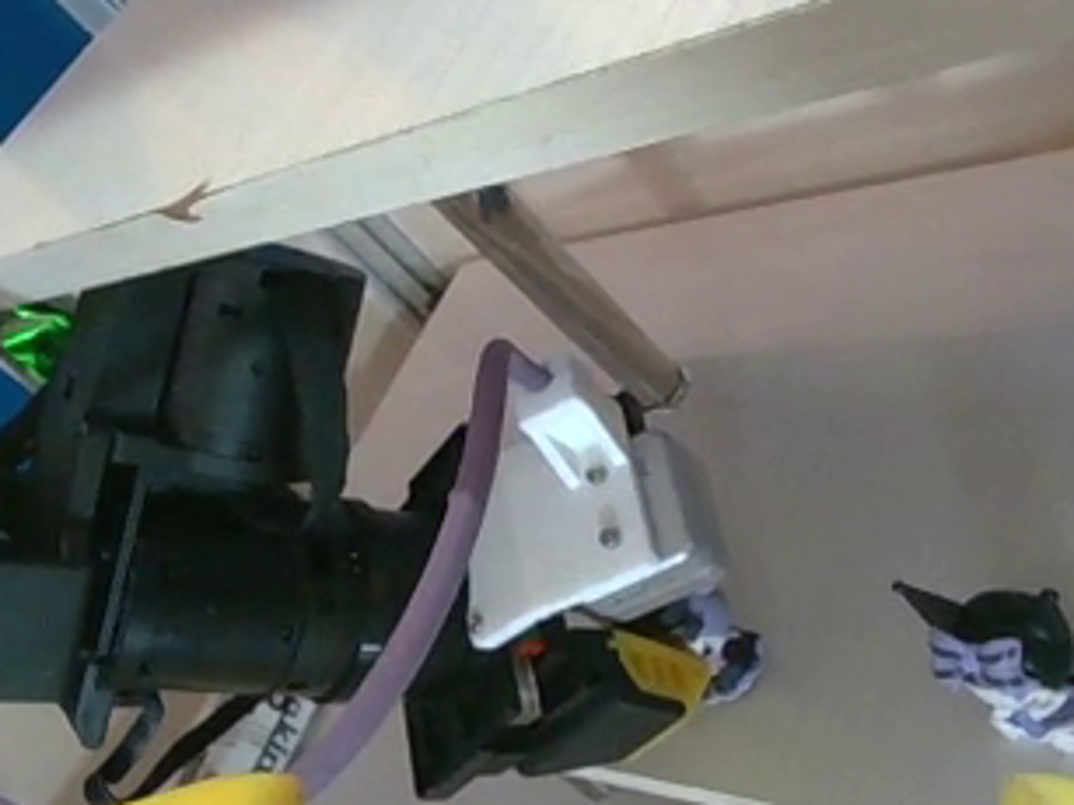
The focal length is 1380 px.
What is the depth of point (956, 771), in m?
0.422
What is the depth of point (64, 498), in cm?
34.7
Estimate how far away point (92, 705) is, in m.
0.360
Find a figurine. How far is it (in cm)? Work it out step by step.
Position in the image: (1002, 649)
Opposite edges: (951, 685), (1067, 627)
Size in the image = √((1067 - 951)² + (685 - 627)²) = 130 px
True size ≈ 3.7 cm
Distance from the camera = focal length × true size / size in the image = 1380 × 3.7 / 130 = 39.3 cm
